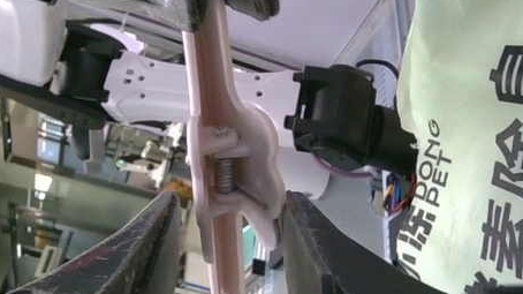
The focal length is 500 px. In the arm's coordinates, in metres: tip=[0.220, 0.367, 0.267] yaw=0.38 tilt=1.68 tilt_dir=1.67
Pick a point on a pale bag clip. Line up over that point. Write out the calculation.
Pale bag clip: pixel (212, 80)
Where the gripper would land: (470, 271)
Gap right in the picture ≈ 0.039 m (measured parallel to the ground, though from here the point appears left of the landing spot)
Gap up in the picture ≈ -0.008 m (measured parallel to the ground, though from here the point appears above the landing spot)
Picture right, in the arm's axes = (cos(yaw), sin(yaw)) = (cos(0.38), sin(0.38)) = (0.929, 0.371)
Picture up, in the arm's axes = (-sin(yaw), cos(yaw)) = (-0.371, 0.929)
Move = gap right * picture right + gap up * picture up = 0.039 * (0.929, 0.371) + (-0.008) * (-0.371, 0.929) = (0.039, 0.007) m
New position = tip + move = (0.220, 0.367) + (0.039, 0.007) = (0.259, 0.374) m
Distance to move = sqrt(0.039^2 + 0.007^2) = 0.040 m
Lined up before the move (within 0.02 m)? 0.040 >= 0.02, so no
